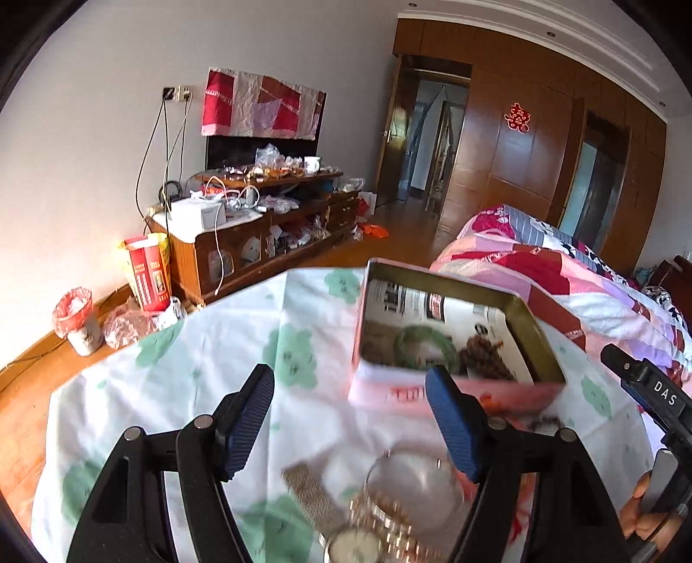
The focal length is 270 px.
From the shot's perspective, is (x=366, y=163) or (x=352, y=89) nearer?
(x=352, y=89)

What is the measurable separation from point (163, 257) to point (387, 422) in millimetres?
1161

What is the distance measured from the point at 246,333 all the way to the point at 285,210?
1.186 m

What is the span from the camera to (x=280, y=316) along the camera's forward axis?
24.4cm

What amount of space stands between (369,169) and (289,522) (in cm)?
308.9

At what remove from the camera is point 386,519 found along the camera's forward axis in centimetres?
11.1

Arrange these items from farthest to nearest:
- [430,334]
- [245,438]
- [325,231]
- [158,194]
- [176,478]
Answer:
[325,231]
[158,194]
[430,334]
[176,478]
[245,438]

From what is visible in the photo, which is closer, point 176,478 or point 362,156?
point 176,478

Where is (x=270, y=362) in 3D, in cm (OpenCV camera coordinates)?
(-6.2, 5.1, 20.2)

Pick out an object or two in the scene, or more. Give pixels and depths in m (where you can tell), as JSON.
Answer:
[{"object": "green jade bracelet", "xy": [426, 347]}, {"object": "brown bead string", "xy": [487, 357]}, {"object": "cluttered wooden TV cabinet", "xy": [260, 225], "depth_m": 1.182}, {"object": "round clear dish", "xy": [415, 477]}, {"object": "silver mesh strap", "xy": [312, 498]}, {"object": "pink tin box", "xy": [503, 396], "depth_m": 0.169}]

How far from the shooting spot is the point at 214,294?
1.061 meters

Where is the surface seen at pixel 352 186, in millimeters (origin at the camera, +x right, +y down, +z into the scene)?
(24, -799, 1772)

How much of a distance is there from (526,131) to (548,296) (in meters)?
2.669

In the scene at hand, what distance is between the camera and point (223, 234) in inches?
38.44

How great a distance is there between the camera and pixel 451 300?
0.304 meters

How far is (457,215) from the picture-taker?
109.56 inches

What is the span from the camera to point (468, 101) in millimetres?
2092

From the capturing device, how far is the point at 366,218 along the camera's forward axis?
2.620 metres
